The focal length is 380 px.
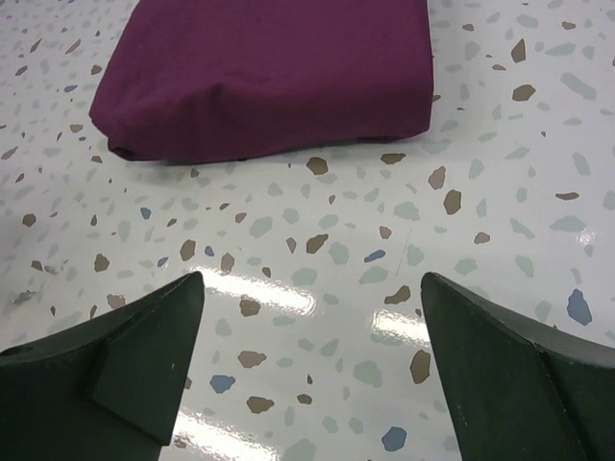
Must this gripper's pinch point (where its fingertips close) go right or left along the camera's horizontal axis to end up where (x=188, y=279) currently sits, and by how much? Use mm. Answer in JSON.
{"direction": "left", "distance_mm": 44}

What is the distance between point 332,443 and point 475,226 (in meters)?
0.17

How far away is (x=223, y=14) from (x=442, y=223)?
0.26 metres

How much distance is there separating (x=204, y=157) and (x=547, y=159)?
0.27 meters

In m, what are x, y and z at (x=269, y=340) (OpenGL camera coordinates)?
(-0.033, -0.074, -0.269)

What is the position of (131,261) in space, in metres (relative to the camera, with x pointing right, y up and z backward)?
(-0.160, -0.022, -0.327)

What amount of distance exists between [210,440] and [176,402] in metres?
0.16

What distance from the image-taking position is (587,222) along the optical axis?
9.75 inches

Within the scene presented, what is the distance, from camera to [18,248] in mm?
367

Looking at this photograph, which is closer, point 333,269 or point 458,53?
point 333,269

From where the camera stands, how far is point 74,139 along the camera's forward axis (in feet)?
1.35

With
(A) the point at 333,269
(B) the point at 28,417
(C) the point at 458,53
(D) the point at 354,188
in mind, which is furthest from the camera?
(C) the point at 458,53

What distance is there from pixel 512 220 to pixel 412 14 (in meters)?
0.16

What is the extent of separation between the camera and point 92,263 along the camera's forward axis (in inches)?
13.26

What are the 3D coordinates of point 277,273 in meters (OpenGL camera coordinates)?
(-0.029, -0.028, -0.288)

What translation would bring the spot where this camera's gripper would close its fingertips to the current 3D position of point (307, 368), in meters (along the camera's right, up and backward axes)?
(-0.004, -0.071, -0.105)

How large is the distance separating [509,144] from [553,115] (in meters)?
0.04

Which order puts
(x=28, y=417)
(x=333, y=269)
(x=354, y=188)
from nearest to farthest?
(x=28, y=417) < (x=333, y=269) < (x=354, y=188)

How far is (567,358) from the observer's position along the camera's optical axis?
66mm

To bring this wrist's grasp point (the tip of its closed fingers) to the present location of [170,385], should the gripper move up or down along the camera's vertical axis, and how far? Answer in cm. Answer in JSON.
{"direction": "down", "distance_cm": 2.8}

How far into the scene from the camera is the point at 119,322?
9.4 centimetres

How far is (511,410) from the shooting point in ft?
0.27

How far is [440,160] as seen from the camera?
29.2 cm

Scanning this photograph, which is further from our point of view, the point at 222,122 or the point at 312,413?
the point at 222,122

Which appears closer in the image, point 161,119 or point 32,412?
point 32,412

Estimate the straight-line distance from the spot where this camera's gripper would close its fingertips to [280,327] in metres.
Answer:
0.13

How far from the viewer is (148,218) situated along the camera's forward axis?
0.34 m
